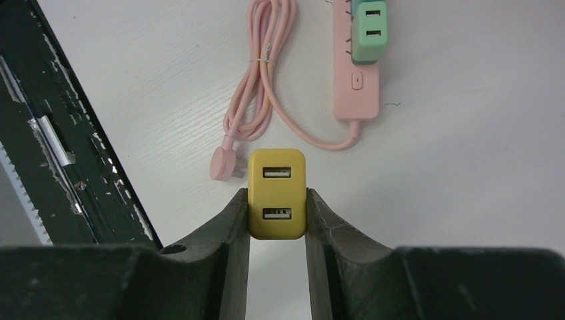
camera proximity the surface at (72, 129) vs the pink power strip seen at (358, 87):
The pink power strip seen at (358, 87).
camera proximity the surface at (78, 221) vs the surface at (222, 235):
The surface at (222, 235).
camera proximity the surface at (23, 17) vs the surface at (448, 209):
The surface at (448, 209).
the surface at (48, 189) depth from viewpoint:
0.346 m.
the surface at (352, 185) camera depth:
0.314 m.
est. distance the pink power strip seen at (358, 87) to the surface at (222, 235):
0.244 m.
